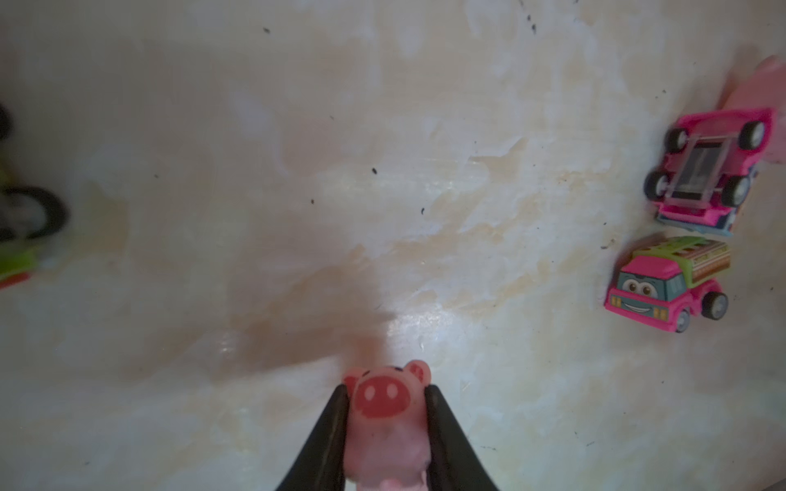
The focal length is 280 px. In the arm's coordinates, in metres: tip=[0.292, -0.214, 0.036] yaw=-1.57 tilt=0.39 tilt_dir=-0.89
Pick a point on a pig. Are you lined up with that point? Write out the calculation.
Pig: at (386, 445)
Going straight down, the gripper lands at: (387, 395)
Error right in the image: about -0.007 m
Error up in the image: about 0.005 m (as if seen from straight overhead; perspective puts the point's pixel below the landing spot)
Image right, in the arm's axes = (cos(yaw), sin(yaw)) = (cos(-1.57), sin(-1.57)) = (0.001, -1.000)
Image up, in the arm's axes = (-sin(yaw), cos(yaw)) = (1.000, 0.001)
Move = error right * image right + error up * image up = -0.007 * (0.001, -1.000) + 0.005 * (1.000, 0.001) = (0.005, 0.007) m
New position = tip + move = (0.292, -0.214) + (0.005, 0.007) = (0.297, -0.207) m
Distance to move = sqrt(0.005^2 + 0.007^2) = 0.009 m
Lined up (within 0.02 m)? 0.009 < 0.02, so yes
